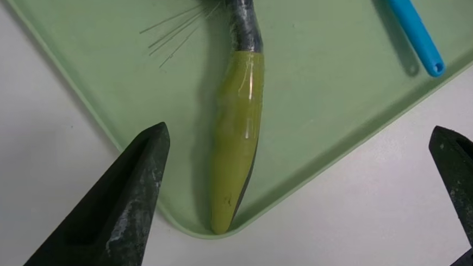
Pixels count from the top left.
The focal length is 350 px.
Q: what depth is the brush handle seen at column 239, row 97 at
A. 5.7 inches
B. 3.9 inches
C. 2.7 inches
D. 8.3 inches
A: D
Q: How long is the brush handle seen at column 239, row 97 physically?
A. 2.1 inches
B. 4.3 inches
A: B
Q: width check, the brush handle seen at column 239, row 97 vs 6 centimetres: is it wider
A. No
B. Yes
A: A
